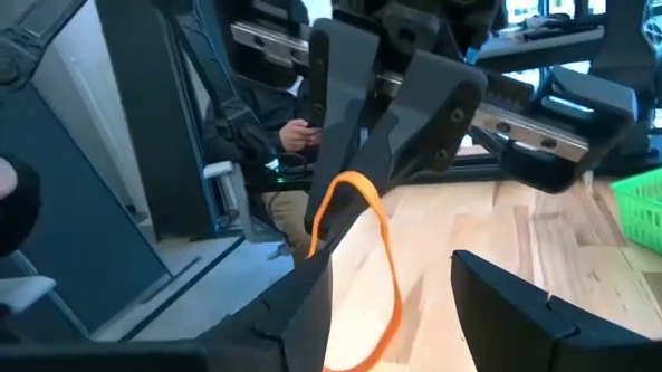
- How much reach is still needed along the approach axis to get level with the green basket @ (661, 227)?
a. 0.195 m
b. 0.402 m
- a
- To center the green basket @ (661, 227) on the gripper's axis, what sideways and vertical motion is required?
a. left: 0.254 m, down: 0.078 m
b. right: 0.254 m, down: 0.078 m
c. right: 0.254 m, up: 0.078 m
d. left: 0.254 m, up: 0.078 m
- b
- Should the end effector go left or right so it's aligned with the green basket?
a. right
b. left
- a
